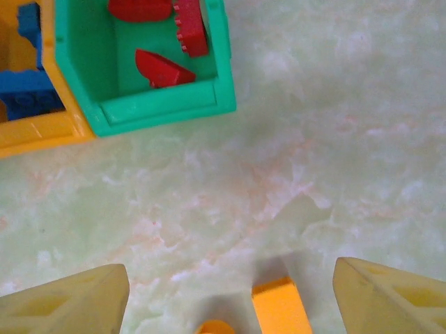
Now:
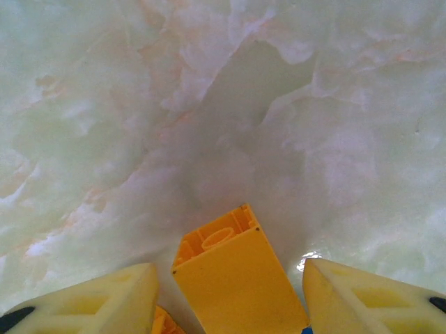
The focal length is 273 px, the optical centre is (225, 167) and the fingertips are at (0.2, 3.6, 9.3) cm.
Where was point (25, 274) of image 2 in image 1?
[167, 290]
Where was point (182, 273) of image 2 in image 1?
[256, 299]
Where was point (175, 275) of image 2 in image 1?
[253, 299]
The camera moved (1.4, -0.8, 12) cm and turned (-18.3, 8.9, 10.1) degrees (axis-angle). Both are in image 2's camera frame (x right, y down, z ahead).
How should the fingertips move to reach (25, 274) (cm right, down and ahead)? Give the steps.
In image 1: (167, 290)
Lens distortion: small
Corrected for the turn = (167, 290) rotated by (18.3, -8.9, -10.1) degrees = (143, 210)
Parallax in x = 143 - 25 = 118 px
Pixels from centre = 143 - 225 = -82 px
Depth = (focal length * move right - pixels from centre * move ahead) / parallax = (273 * 1.4 - (-82) * 12) / 118 = (382.2 - (-984)) / 118 = 1366.2 / 118 = 11.6 cm
Right of the camera = (x - centre x) * depth / focal length = (25 - 225) * 11.6 / 273 = -8.5 cm
Down from the camera = (y - centre y) * depth / focal length = (274 - 167) * 11.6 / 273 = 4.5 cm
From the fingertips = (right, down, depth) - fingertips = (-8.5, 4.5, 11.6) - (0.2, 3.6, 9.3) = (-8.7, 0.9, 2.3) cm
Is that point where the fingertips would close? no
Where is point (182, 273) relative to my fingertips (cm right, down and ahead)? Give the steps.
In image 1: (256, 299)
Lens distortion: small
Corrected for the turn = (256, 299) rotated by (18.3, -8.9, -10.1) degrees = (226, 199)
Parallax in y = 199 - 273 = -74 px
Pixels from centre = 199 - 167 = 32 px
Depth = (focal length * move down - pixels from centre * move ahead) / parallax = (273 * (-0.8) - 32 * 12) / (-74) = (-218.4 - 384) / (-74) = -602.4 / (-74) = 8.1 cm
Right of the camera = (x - centre x) * depth / focal length = (182 - 225) * 8.1 / 273 = -1.3 cm
Down from the camera = (y - centre y) * depth / focal length = (273 - 167) * 8.1 / 273 = 3.1 cm
From the fingertips = (right, down, depth) - fingertips = (-1.3, 3.1, 8.1) - (0.2, 3.6, 9.3) = (-1.5, -0.5, -1.2) cm
Is that point where the fingertips would close? yes
